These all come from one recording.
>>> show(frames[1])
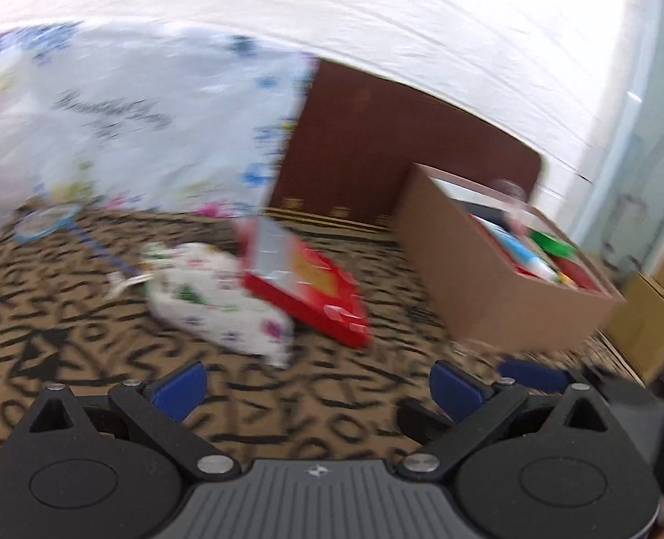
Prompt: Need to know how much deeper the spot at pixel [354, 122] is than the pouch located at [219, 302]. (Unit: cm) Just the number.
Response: 19.0

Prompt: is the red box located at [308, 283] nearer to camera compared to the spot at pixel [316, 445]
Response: No.

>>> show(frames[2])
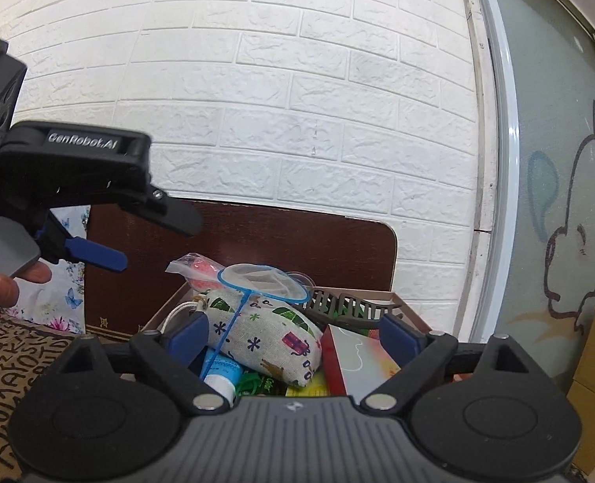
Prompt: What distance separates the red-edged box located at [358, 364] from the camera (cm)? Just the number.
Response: 20.3

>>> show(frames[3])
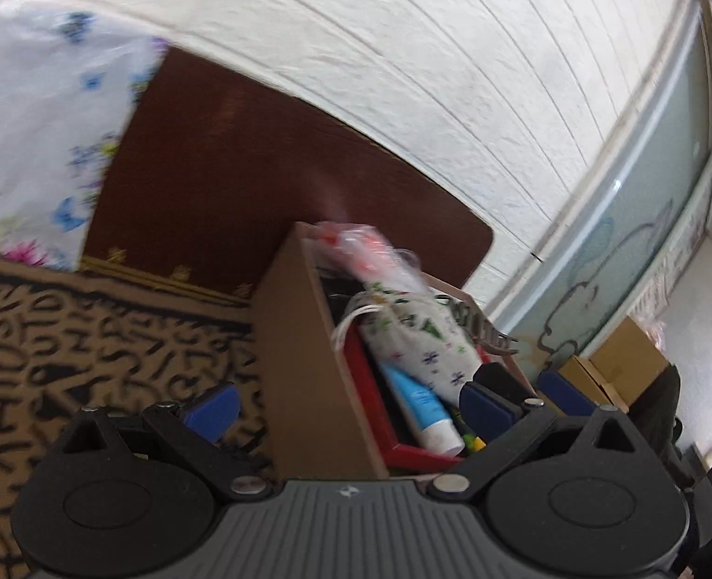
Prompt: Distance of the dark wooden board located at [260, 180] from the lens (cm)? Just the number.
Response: 30.9

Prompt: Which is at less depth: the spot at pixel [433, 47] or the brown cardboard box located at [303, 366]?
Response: brown cardboard box located at [303, 366]

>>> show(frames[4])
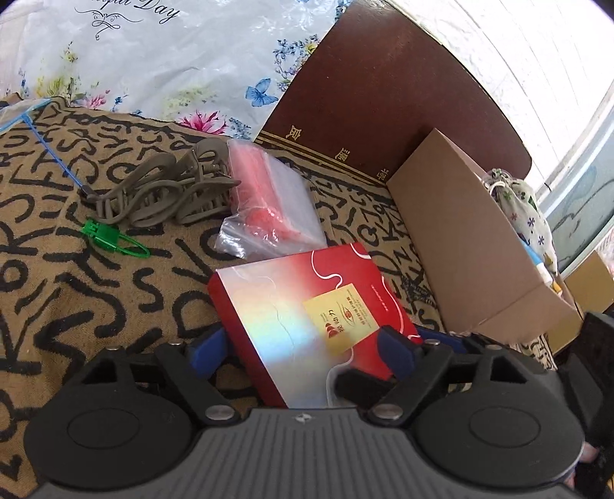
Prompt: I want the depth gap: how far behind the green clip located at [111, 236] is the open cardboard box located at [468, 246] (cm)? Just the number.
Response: 11.9

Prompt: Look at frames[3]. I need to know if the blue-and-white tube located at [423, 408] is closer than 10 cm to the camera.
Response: No.

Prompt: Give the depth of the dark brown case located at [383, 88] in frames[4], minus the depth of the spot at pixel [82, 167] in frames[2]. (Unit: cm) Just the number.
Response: 20.4

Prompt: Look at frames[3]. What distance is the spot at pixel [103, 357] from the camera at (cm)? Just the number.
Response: 22.6

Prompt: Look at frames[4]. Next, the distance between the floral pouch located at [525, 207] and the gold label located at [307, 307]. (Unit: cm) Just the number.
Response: 28.7

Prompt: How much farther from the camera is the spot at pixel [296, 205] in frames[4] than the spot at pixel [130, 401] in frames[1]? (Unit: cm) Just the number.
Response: 14.7

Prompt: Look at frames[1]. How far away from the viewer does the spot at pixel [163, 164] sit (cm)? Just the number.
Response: 40.4

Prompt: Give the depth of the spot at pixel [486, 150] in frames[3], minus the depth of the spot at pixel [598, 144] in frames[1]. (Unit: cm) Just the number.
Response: -18.4

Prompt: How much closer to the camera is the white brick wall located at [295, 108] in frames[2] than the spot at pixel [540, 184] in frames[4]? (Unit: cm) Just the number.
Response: 10.5

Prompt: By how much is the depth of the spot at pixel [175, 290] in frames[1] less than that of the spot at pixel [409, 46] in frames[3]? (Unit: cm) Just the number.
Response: 6.5

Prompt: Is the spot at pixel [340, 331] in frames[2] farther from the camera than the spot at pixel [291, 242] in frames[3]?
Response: No.

